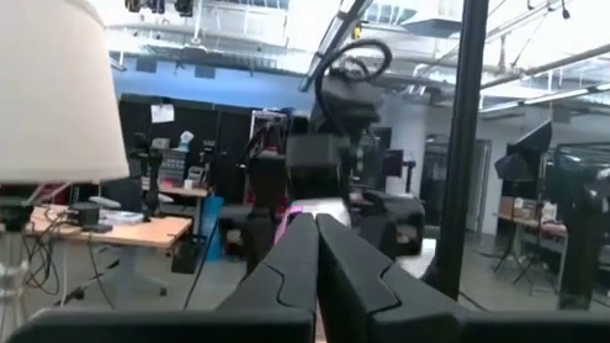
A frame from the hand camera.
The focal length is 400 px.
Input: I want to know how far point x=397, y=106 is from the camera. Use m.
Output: Looks like 5.09 m.
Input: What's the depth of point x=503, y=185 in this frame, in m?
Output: 5.40 m or so.
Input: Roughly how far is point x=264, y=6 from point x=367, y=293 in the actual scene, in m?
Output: Straight line: 4.77 m.
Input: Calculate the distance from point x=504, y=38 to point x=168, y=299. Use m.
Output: About 4.25 m apart.
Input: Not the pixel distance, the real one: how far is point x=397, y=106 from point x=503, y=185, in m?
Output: 1.79 m or so.
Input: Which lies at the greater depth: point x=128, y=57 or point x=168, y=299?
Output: It's point x=128, y=57.
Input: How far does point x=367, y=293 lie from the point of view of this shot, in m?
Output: Somewhere near 0.07 m.
